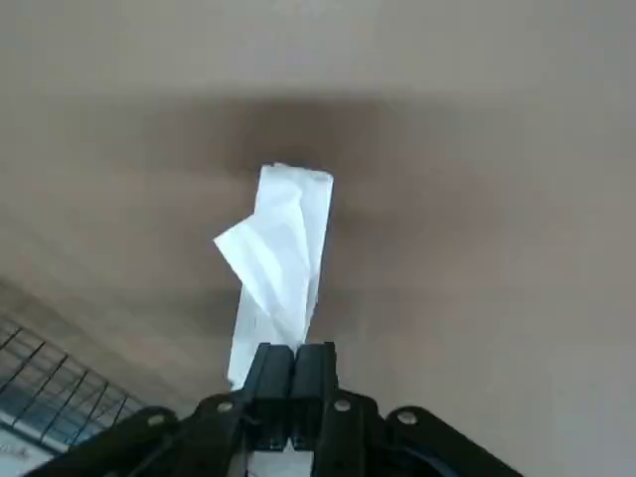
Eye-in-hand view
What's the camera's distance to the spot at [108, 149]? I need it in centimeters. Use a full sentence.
Relative to the camera, the spot at [108, 149] sits at a depth of 16.8 cm.

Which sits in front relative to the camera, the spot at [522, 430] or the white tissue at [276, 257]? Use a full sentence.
Depth-wise, of the spot at [522, 430] and the white tissue at [276, 257], the nearer is the white tissue at [276, 257].

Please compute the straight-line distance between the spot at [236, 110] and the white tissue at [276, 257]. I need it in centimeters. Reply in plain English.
Straight-line distance, the spot at [236, 110] to the white tissue at [276, 257]: 6.4 cm.

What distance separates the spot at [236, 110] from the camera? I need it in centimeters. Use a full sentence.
Along the camera's viewing axis, the spot at [236, 110] is 16.1 cm out.

